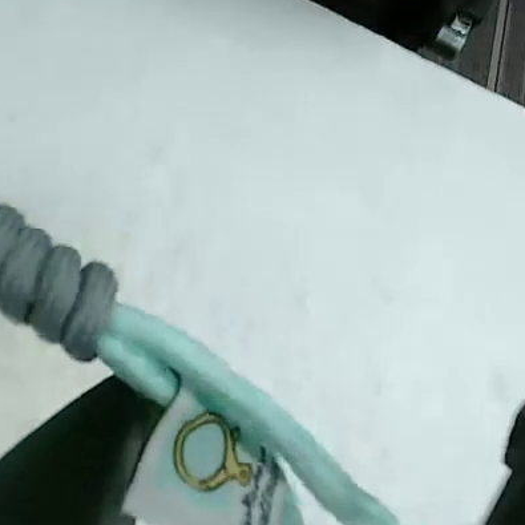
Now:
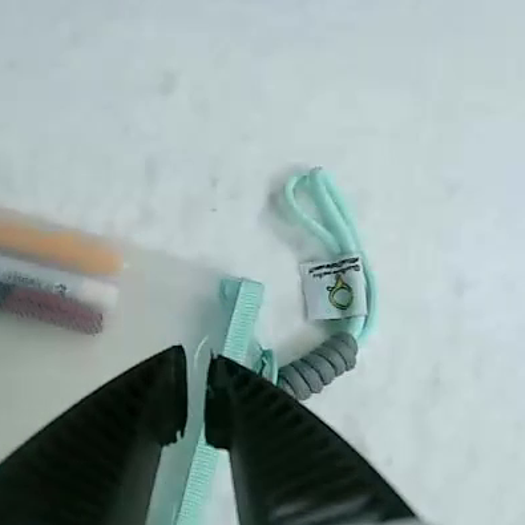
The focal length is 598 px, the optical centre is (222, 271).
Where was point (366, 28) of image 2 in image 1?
[309, 134]
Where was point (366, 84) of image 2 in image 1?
[303, 183]
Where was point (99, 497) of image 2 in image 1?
on the gripper
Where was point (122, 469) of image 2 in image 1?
on the gripper
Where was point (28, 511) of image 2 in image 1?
on the gripper
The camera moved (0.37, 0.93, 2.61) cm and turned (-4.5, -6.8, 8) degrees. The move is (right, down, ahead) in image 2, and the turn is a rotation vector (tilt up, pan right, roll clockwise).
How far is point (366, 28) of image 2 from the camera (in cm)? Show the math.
In image 1: (309, 134)
Lens distortion: small
Without the rotation = (309, 134) rotated by (4.5, 6.8, -8) degrees = (361, 63)
Disparity in y = 63 - 28 = 35 px
Pixels from centre = 63 - 271 = -208 px
Depth = (focal length × move down - pixels from centre × move ahead) / disparity = (598 × 0.93 - (-208) × 2.61) / 35 = (556.14 - (-542.88)) / 35 = 1099.02 / 35 = 31.4 cm
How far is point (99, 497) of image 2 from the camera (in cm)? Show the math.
In image 1: it moves with the camera, so can't triangulate
Estimated depth ≈ 8.9 cm
